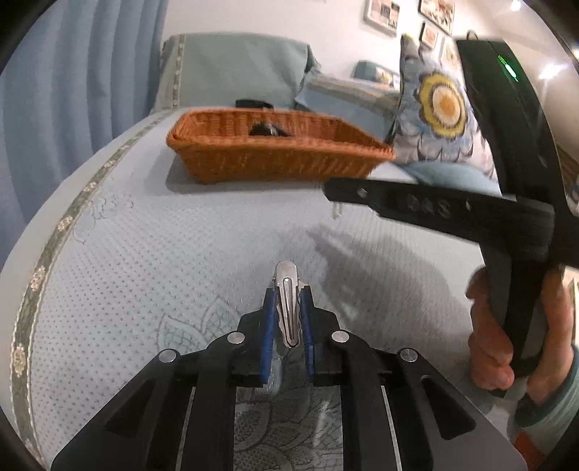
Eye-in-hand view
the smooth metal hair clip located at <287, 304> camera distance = 120 millimetres.
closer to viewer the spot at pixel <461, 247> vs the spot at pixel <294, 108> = The spot at pixel <461, 247>.
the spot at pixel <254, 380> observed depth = 62 millimetres.
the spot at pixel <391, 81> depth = 1021 millimetres.
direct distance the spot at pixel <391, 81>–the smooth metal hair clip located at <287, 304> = 1499 millimetres.
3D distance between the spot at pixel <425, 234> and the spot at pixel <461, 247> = 67 millimetres.
